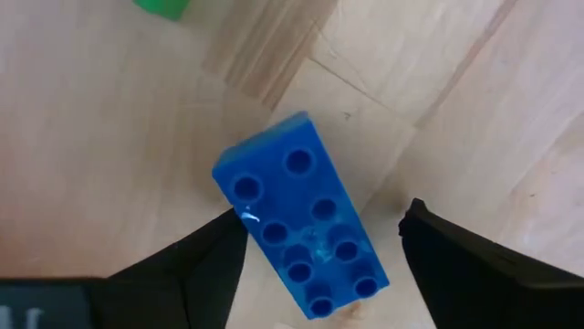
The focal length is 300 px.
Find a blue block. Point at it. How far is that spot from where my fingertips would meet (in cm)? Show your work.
Where the fingertips would meet: pixel (322, 216), depth: about 10.9 cm
Blue block: pixel (275, 174), depth: about 7.2 cm
Ahead = object depth - fingertip depth = 7.2 - 10.9 = -3.7 cm
Right of the fingertips: about -1.5 cm
Down from the fingertips: about -1.7 cm
Straight-line distance = sqrt(ahead^2 + right^2 + down^2) = sqrt((-3.7)^2 + (-1.5)^2 + (-1.7)^2) = 4.3 cm
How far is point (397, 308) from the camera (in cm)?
11.9
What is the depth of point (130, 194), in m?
0.091
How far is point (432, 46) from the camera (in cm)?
8.4
